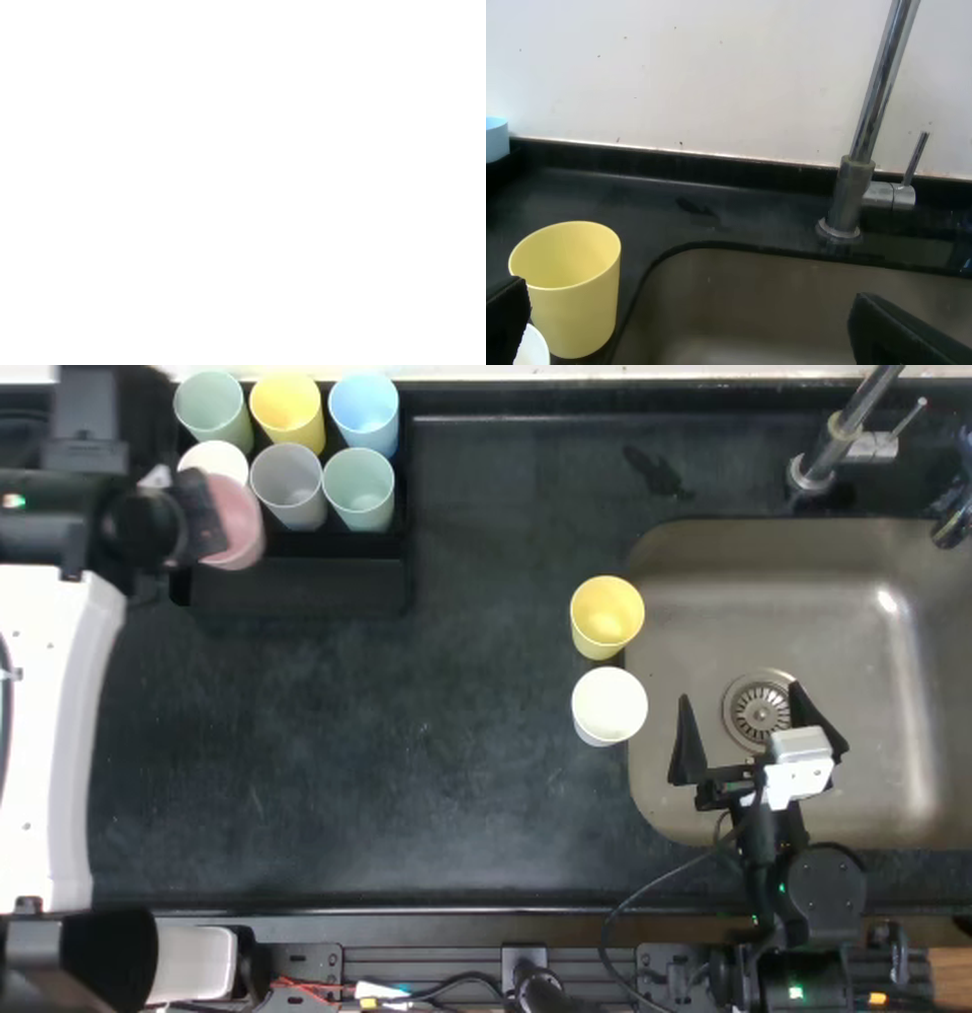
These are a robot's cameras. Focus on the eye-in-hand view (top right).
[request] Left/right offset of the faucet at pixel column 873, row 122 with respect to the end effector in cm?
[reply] Compared with the fingertips, the faucet at pixel column 873, row 122 sits off to the side by 19.2 cm right.
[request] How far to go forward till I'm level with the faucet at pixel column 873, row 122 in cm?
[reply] Ignoring sideways offset, the faucet at pixel column 873, row 122 is ahead of the fingertips along the gripper's pointing direction by 27.7 cm.
